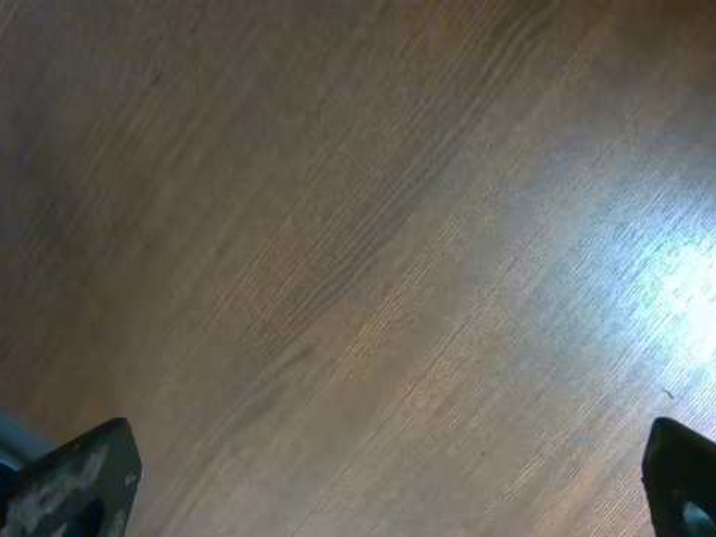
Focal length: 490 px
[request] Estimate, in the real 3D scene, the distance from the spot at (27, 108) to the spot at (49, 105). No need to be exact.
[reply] Around 15 mm, point to point.
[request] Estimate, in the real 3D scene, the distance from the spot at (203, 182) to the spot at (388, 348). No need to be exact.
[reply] Around 167 mm, point to point.
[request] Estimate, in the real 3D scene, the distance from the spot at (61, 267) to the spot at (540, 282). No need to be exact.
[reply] Around 327 mm, point to point.
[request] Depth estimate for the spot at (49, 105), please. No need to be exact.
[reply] Roughly 324 mm from the viewpoint.
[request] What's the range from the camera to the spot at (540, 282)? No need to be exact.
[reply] 326 mm from the camera.
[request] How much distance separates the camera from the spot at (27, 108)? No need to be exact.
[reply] Around 326 mm.
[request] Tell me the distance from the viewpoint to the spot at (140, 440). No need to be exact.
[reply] 90 mm or so.
